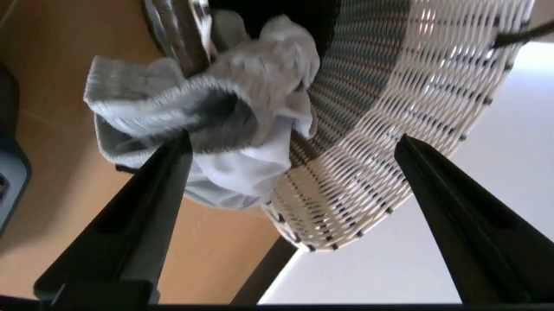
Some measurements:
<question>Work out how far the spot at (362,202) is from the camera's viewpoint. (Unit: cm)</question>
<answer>38 cm</answer>
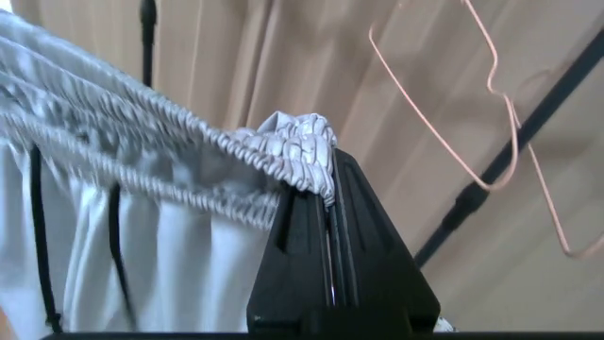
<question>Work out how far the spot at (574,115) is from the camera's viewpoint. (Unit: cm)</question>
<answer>58 cm</answer>
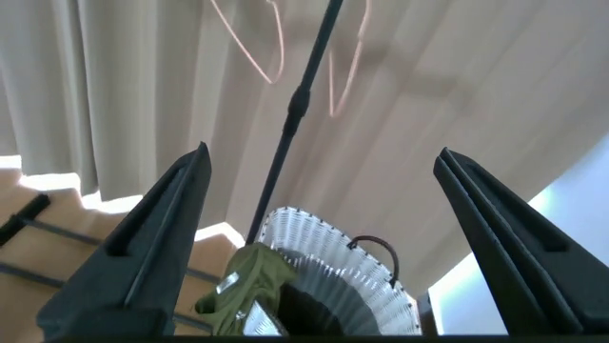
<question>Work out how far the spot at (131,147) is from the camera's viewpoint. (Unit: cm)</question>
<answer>95 cm</answer>
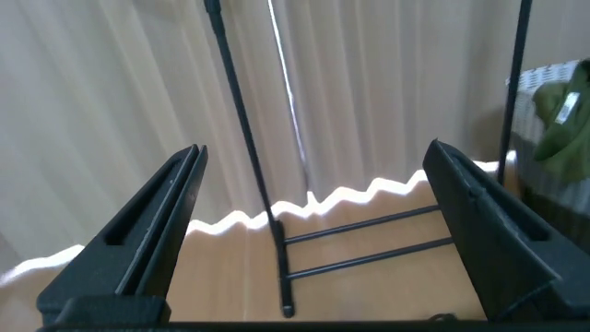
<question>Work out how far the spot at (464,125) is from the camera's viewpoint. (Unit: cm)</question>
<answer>113 cm</answer>
